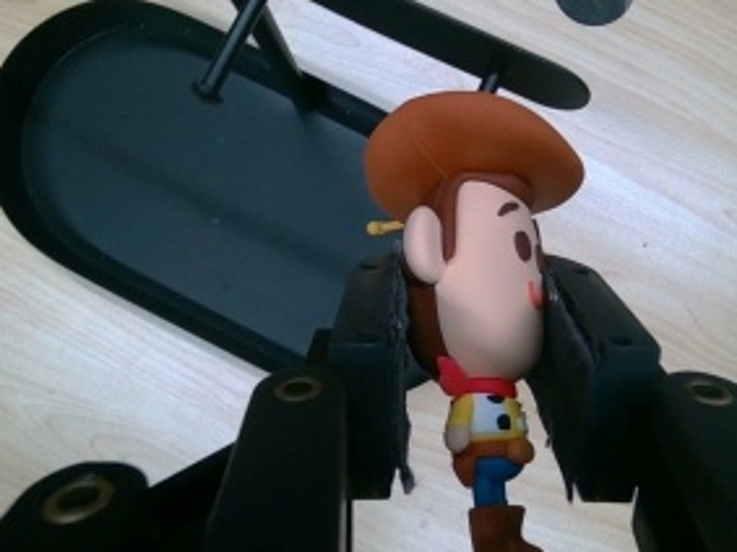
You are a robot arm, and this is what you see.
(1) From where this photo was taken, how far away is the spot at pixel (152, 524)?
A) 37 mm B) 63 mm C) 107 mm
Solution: B
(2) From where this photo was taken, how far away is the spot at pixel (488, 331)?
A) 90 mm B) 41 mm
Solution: A
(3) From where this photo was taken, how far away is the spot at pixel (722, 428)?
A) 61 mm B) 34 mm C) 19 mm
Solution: A
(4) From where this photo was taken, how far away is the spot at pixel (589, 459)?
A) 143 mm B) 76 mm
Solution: B
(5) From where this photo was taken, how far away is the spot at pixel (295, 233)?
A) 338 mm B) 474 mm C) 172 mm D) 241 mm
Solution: A
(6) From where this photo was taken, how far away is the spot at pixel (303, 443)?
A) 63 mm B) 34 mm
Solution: A
